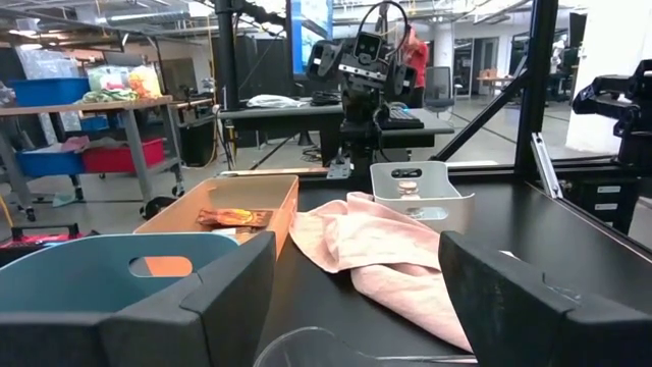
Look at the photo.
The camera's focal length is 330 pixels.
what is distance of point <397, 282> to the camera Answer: About 14.1 inches from the camera.
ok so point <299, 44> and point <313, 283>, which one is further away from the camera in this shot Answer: Farther: point <299, 44>
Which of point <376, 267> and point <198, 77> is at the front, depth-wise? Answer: Point <376, 267> is in front.
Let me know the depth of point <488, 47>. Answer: Estimated at 179.6 inches.
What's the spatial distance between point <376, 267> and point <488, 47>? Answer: Straight line: 201.8 inches.
